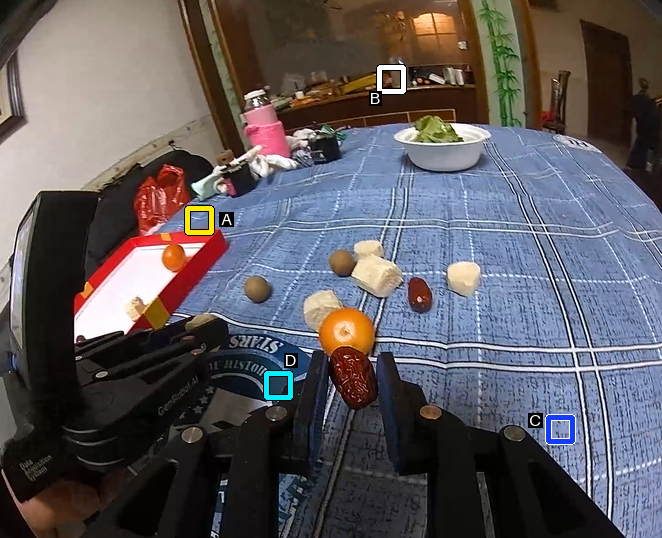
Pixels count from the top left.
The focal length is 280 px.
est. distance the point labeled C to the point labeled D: 15.6 cm
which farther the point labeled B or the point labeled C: the point labeled B
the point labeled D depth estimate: 15.1 cm
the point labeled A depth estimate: 41.1 cm
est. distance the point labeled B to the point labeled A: 101.6 cm
